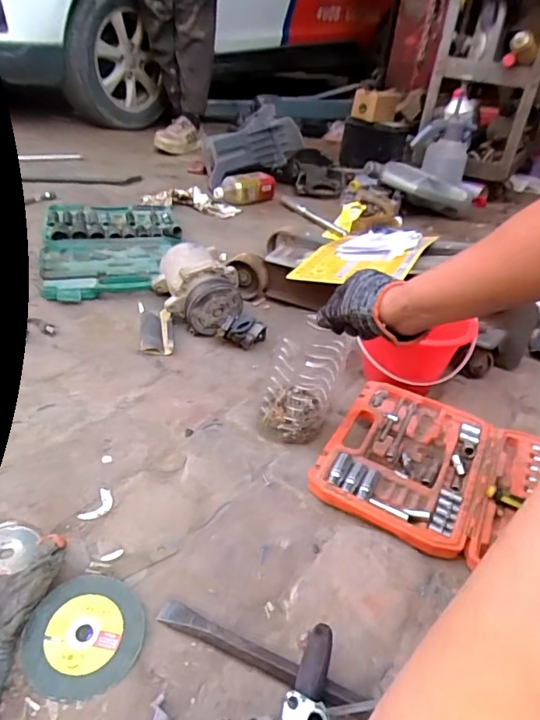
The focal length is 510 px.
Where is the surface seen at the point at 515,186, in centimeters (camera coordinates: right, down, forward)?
(98.7, -69.9, 203.1)

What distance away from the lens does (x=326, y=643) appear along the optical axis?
446mm

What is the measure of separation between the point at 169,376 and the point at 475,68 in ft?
4.84

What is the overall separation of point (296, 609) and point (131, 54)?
2.05m

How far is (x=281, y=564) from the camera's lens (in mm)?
546

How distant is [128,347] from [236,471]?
313mm

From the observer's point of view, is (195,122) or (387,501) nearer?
(387,501)

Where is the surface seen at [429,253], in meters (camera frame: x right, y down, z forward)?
(0.319, -0.214, 1.008)

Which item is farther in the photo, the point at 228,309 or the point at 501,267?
the point at 228,309

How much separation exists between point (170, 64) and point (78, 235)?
42.80 inches

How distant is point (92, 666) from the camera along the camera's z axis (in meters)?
0.44

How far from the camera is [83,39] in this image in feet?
5.82

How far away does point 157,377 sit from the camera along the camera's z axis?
0.79 m

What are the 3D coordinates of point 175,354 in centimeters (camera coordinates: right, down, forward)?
(-15.7, -1.0, 83.9)

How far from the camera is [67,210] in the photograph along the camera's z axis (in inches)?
48.41

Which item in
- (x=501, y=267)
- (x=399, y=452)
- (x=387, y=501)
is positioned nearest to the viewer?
(x=501, y=267)

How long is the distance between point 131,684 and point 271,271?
729 mm

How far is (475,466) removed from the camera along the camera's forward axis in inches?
25.60

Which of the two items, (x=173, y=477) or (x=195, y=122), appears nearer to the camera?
(x=173, y=477)

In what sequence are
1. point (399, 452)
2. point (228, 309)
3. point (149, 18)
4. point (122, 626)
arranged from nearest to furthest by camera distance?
point (122, 626) < point (399, 452) < point (228, 309) < point (149, 18)

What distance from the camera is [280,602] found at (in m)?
0.51

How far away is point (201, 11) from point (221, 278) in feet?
4.38

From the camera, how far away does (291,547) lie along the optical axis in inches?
22.25
